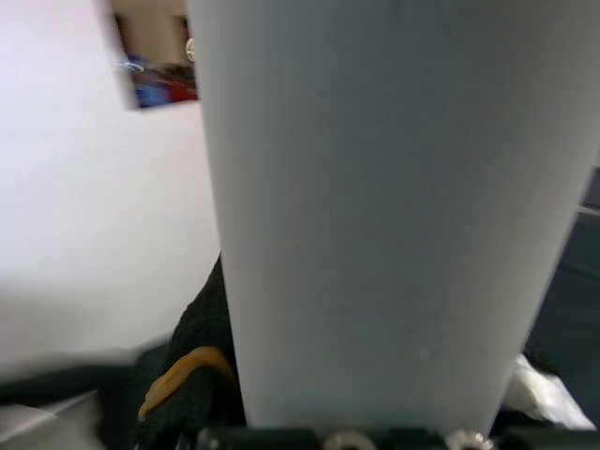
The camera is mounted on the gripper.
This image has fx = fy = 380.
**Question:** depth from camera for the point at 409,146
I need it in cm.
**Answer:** about 4 cm

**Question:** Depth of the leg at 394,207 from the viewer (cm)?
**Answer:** about 5 cm

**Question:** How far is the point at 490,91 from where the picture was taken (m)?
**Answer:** about 0.04 m

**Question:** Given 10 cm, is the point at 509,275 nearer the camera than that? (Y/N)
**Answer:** Y

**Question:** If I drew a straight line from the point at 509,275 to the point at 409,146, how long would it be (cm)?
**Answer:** about 3 cm

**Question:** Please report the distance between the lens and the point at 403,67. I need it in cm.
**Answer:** about 4 cm

